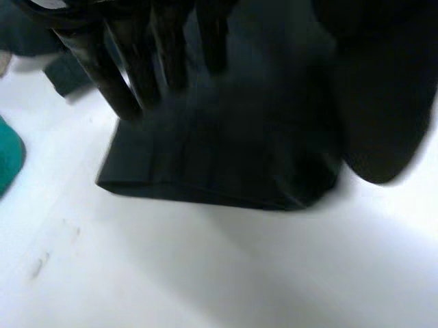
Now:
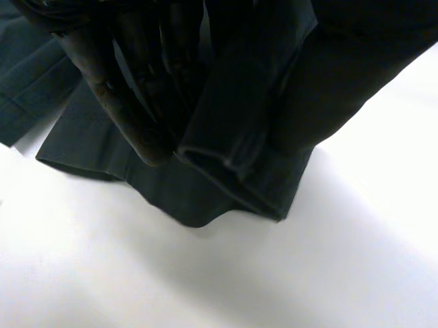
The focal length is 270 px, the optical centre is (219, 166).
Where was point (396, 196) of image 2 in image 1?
out of view
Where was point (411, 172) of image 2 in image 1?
out of view
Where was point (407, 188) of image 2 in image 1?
out of view
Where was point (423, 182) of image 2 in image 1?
out of view
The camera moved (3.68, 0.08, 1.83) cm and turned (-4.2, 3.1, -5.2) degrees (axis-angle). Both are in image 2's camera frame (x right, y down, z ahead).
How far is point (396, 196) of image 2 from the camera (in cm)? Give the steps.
In image 1: out of view, so can't triangulate
Depth by eye ~ 17.9 cm
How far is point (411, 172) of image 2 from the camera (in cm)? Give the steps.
In image 1: out of view, so can't triangulate
Depth by eye ~ 18.5 cm
